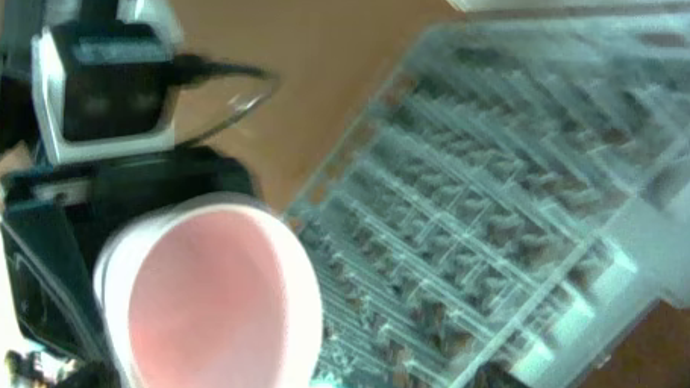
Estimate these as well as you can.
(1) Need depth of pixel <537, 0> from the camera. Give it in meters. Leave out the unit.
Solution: 0.721
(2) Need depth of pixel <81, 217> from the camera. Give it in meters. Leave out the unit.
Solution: 0.197
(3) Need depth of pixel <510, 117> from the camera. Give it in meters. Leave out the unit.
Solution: 0.592
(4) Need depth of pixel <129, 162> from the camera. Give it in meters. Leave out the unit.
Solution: 0.208
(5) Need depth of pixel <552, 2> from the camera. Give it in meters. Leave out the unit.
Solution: 0.699
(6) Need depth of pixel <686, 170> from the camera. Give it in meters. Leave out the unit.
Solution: 0.329
